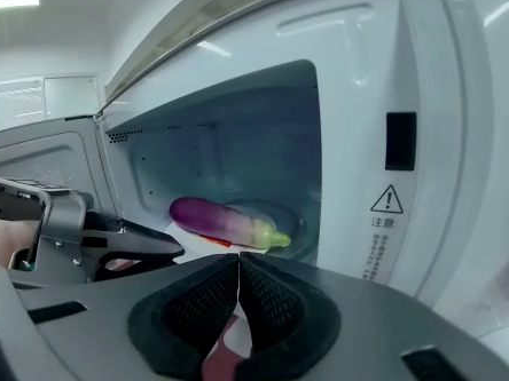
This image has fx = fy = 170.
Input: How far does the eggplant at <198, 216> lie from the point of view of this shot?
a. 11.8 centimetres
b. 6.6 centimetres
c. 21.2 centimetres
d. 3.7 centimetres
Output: c
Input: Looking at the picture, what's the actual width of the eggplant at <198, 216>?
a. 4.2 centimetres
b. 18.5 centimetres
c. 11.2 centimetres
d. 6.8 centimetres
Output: a
